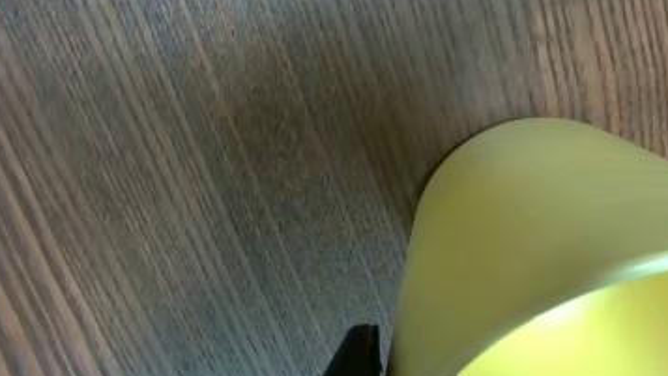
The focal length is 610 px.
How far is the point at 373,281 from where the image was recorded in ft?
0.512

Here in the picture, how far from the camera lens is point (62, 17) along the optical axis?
0.134 m

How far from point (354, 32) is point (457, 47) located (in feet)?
0.079

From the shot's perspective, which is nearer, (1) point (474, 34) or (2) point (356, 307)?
(1) point (474, 34)

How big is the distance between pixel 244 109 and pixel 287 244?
0.114 feet

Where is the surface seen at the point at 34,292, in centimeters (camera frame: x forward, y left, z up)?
(15.5, 7.1, -2.5)

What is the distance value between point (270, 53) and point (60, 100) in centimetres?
4.7

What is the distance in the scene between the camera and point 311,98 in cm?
14.0

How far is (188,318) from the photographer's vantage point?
0.519 feet

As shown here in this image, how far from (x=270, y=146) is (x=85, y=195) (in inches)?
1.74

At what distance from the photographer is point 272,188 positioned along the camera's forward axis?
0.483ft

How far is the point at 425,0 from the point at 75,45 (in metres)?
0.077

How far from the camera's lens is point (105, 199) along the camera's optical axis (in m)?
0.147

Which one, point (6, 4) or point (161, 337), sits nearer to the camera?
point (6, 4)

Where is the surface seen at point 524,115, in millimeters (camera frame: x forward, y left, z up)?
(143, -46, 18)

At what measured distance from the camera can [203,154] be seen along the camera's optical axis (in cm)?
14.4

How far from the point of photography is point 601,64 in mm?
138

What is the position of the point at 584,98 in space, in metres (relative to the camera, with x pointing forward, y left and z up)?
(0.141, -0.061, 0.022)

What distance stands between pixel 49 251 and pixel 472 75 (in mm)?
108

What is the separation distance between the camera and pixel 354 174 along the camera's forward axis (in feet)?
0.480

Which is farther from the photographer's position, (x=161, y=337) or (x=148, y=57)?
(x=161, y=337)
